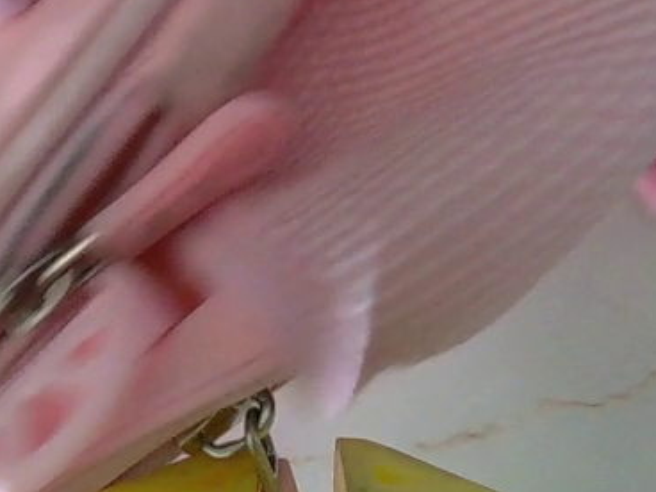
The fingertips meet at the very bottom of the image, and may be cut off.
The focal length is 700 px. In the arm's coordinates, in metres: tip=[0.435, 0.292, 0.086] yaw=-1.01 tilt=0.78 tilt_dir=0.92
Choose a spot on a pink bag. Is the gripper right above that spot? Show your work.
Pink bag: at (318, 97)
Where the gripper would land: (401, 445)
Gap right in the picture ≈ 0.002 m
Gap up in the picture ≈ 0.056 m
Picture right, in the arm's axes = (cos(yaw), sin(yaw)) = (cos(-1.01), sin(-1.01)) = (0.532, -0.847)
Picture up, in the arm's axes = (-sin(yaw), cos(yaw)) = (0.847, 0.532)
Move = gap right × picture right + gap up × picture up = 0.002 × (0.532, -0.847) + 0.056 × (0.847, 0.532) = (0.048, 0.028) m
Goal = tip + move = (0.435, 0.292) + (0.048, 0.028) = (0.483, 0.320) m
Length of the move = √(0.048² + 0.028²) = 0.056 m
Lined up (within 0.02 m)? 0.056 ≥ 0.02, so no
